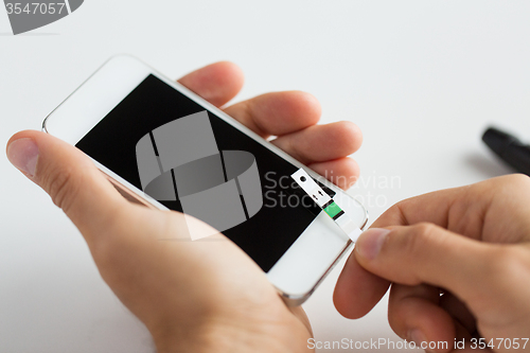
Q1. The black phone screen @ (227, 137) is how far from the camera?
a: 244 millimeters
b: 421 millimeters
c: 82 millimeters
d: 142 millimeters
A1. a

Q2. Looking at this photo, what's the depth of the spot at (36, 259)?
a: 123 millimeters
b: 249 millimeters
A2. b

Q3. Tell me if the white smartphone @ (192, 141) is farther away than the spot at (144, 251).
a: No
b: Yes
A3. b

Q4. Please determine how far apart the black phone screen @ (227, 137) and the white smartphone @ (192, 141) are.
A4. 14 millimeters

